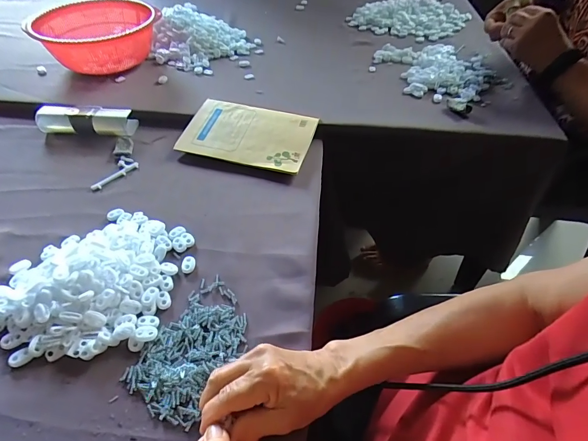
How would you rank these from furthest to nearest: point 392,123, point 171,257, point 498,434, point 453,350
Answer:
point 392,123 → point 171,257 → point 453,350 → point 498,434

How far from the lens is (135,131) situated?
0.634m

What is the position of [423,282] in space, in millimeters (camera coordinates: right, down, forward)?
(382, 182, 1052)

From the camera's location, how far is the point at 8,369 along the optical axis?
351 millimetres

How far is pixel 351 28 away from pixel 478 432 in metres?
0.993

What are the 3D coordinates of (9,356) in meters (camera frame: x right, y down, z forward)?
(-0.283, 0.135, 0.355)

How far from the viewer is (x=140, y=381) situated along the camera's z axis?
340 mm

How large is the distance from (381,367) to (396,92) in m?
0.565

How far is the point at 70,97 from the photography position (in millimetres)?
708

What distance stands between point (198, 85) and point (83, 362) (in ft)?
1.903

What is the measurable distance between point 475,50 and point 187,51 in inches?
26.67

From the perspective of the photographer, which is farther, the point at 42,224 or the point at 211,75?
the point at 211,75

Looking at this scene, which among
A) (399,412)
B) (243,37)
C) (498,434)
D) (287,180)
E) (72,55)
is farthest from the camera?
(243,37)

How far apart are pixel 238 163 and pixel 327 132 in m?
0.171

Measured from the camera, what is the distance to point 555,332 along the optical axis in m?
0.254

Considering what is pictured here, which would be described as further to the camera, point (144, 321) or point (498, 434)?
point (144, 321)

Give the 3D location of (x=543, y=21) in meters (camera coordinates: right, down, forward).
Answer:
(0.449, -0.359, 0.644)

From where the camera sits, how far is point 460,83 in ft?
2.345

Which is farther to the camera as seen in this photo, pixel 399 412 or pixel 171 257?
pixel 171 257

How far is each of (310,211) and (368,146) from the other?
22.4cm

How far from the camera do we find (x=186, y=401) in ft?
1.077

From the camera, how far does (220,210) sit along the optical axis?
1.679ft

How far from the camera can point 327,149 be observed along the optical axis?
0.646 meters
